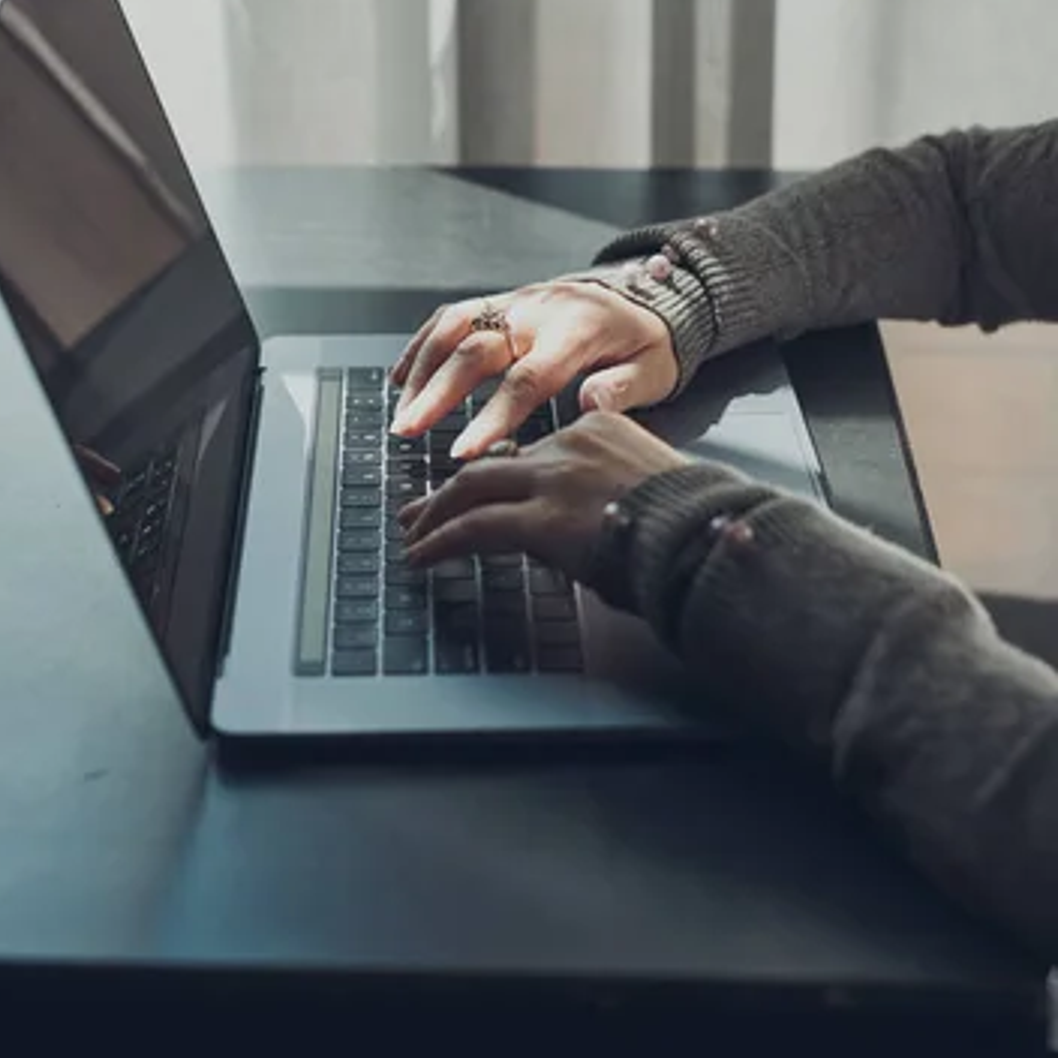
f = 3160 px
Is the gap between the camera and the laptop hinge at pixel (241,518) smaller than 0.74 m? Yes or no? no
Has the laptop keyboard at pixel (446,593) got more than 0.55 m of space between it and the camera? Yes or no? yes
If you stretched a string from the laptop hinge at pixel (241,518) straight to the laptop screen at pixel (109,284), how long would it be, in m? 0.13 m
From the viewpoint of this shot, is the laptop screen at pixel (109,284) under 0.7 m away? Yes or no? no
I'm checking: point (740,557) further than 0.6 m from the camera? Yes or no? yes
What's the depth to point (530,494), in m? 1.37 m
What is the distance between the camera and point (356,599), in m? 1.37 m
